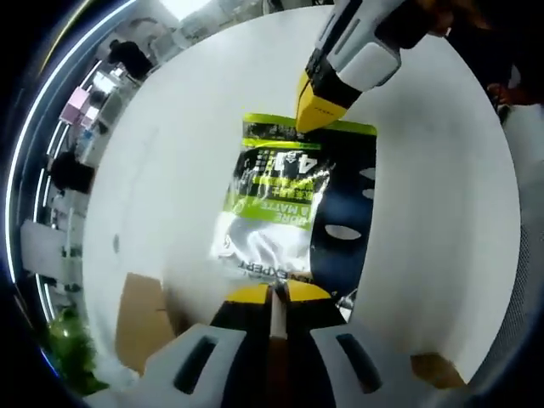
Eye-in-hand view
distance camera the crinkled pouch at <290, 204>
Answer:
Looks like 5.4 inches.
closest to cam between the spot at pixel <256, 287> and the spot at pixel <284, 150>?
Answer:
The spot at pixel <256, 287> is closest.
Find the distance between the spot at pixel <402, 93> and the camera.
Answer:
Depth: 5.0 inches.
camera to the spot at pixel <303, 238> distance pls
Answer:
Estimated at 5.1 inches.
